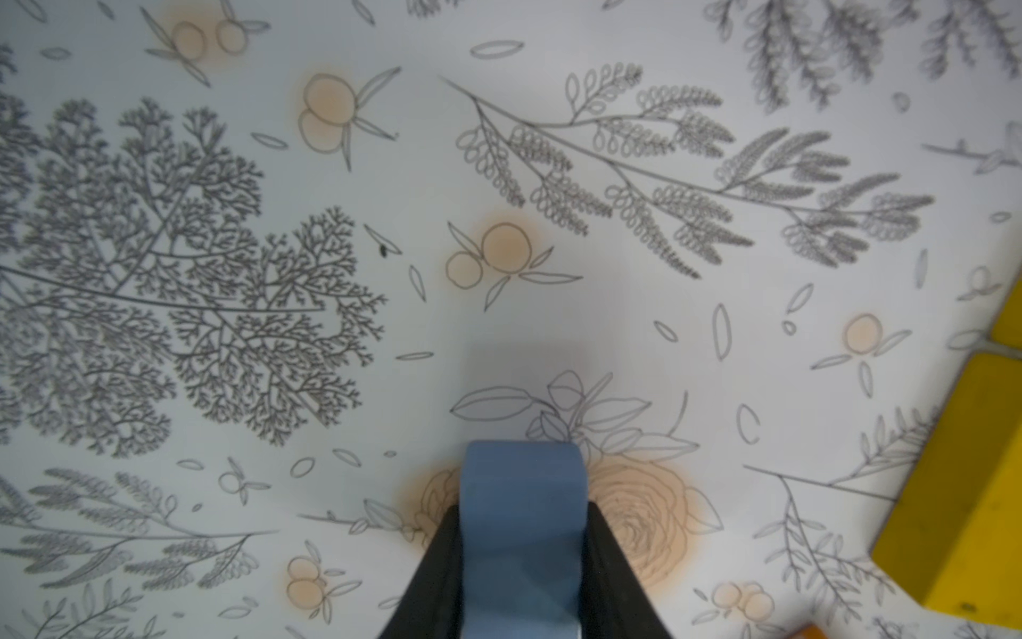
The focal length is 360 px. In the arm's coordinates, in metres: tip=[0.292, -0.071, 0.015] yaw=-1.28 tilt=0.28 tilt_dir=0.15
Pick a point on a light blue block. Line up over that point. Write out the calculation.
Light blue block: at (522, 525)
Spot straight below the gripper: (516, 521)
Error right in the picture ≈ 0.001 m
Error up in the picture ≈ 0.010 m
Picture right, in the arm's axes = (cos(yaw), sin(yaw)) = (cos(-1.28), sin(-1.28)) = (0.287, -0.958)
Picture up, in the arm's axes = (-sin(yaw), cos(yaw)) = (0.958, 0.287)
Move = error right · picture right + error up · picture up = 0.001 · (0.287, -0.958) + 0.010 · (0.958, 0.287) = (0.010, 0.002) m
New position = tip + move = (0.292, -0.071) + (0.010, 0.002) = (0.302, -0.069) m
Distance to move = √(0.010² + 0.002²) = 0.010 m
Lined up already (within 0.02 m)? 0.010 < 0.02, so yes
